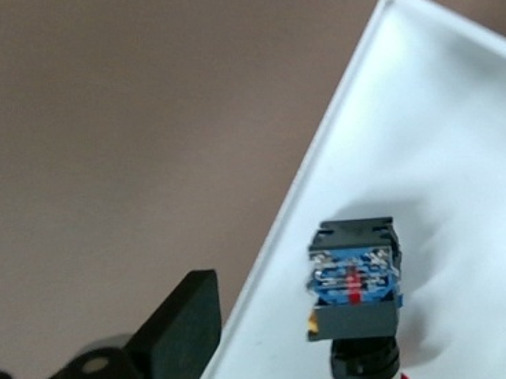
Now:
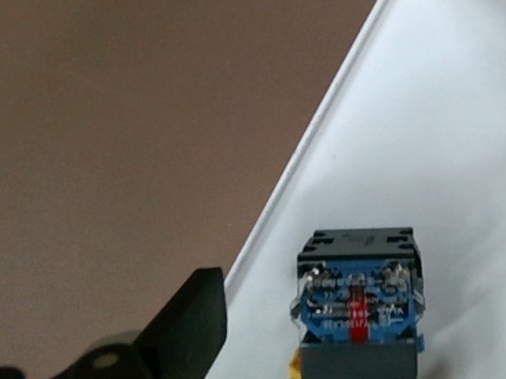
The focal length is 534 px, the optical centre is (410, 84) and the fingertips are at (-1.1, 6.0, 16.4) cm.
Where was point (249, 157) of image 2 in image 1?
[262, 144]
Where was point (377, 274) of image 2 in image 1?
[365, 257]
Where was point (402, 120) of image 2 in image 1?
[379, 135]
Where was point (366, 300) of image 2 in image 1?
[358, 275]
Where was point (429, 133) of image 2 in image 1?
[402, 144]
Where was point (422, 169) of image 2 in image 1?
[398, 171]
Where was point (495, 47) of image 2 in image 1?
[450, 77]
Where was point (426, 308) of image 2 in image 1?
[404, 275]
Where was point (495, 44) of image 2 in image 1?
[449, 75]
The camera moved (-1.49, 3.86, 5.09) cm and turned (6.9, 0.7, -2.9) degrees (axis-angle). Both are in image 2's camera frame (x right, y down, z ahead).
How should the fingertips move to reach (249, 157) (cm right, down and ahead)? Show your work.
In image 1: (262, 144)
Lens distortion: small
Without the rotation = (262, 144) rotated by (-6.9, -0.7, 2.9) degrees = (247, 203)
Disparity in y = 203 - 157 = 46 px
Pixels from centre = 203 - 84 = 119 px
Depth = (focal length * move down - pixels from centre * move ahead) / disparity = (534 * 3.86 - 119 * 5.09) / 46 = (2061.24 - 605.71) / 46 = 1455.53 / 46 = 31.6 cm
Right of the camera = (x - centre x) * depth / focal length = (249 - 410) * 31.6 / 534 = -9.5 cm
Down from the camera = (y - centre y) * depth / focal length = (157 - 84) * 31.6 / 534 = 4.3 cm
Offset = (right, down, depth) - fingertips = (-9.5, 4.3, 31.6) - (-1.1, 6.0, 16.4) = (-8.4, -1.7, 15.2) cm
Would closing now pinch that exact spot? no
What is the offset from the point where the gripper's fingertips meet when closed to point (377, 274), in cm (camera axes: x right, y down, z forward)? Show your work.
In image 1: (365, 257)
Lens distortion: small
Without the rotation = (365, 257) rotated by (-6.9, -0.7, 2.9) degrees = (345, 329)
Disparity in y = 329 - 274 = 55 px
Pixels from centre = 329 - 84 = 245 px
Depth = (focal length * move down - pixels from centre * move ahead) / disparity = (534 * 3.86 - 245 * 5.09) / 55 = (2061.24 - 1247.05) / 55 = 814.19 / 55 = 14.8 cm
Right of the camera = (x - centre x) * depth / focal length = (377 - 410) * 14.8 / 534 = -0.9 cm
Down from the camera = (y - centre y) * depth / focal length = (274 - 84) * 14.8 / 534 = 5.3 cm
Offset = (right, down, depth) - fingertips = (-0.9, 5.3, 14.8) - (-1.1, 6.0, 16.4) = (0.2, -0.7, -1.6) cm
Would closing now pinch that exact spot? yes
